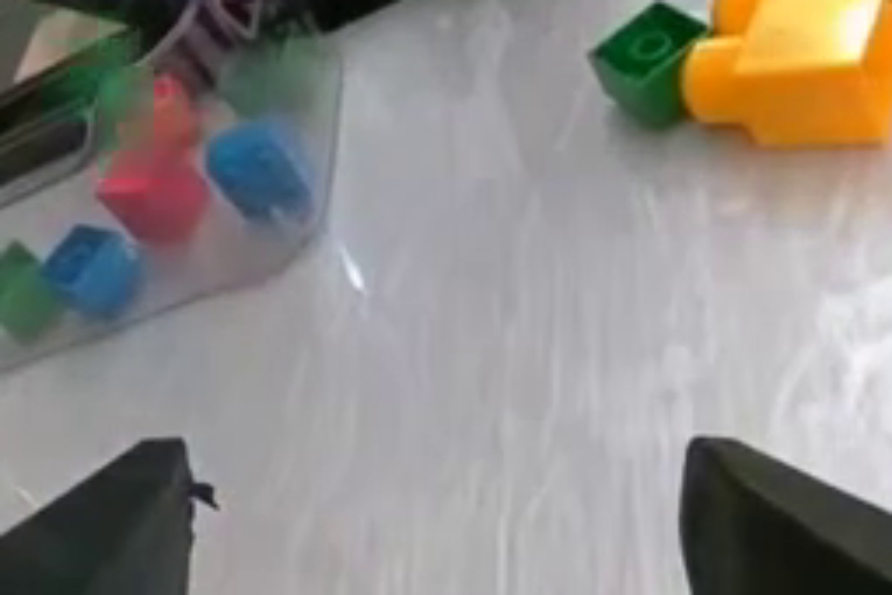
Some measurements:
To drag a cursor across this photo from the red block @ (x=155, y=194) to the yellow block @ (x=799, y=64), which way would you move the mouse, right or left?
Right
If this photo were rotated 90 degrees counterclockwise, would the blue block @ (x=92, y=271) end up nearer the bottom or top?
Bottom
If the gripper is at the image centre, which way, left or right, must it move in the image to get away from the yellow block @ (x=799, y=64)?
Left
